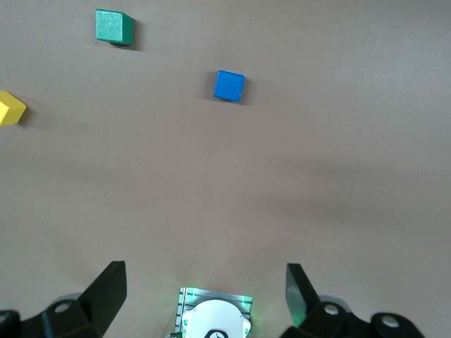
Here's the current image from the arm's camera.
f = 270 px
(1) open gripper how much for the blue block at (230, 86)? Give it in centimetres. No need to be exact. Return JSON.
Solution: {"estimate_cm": 5}
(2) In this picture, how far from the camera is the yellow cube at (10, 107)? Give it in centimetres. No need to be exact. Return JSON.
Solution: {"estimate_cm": 53}
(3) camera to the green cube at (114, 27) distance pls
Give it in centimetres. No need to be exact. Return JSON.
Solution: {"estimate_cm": 48}
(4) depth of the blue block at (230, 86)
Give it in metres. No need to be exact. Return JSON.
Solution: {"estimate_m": 0.51}
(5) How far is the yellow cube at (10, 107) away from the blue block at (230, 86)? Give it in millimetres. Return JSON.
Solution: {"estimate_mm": 437}
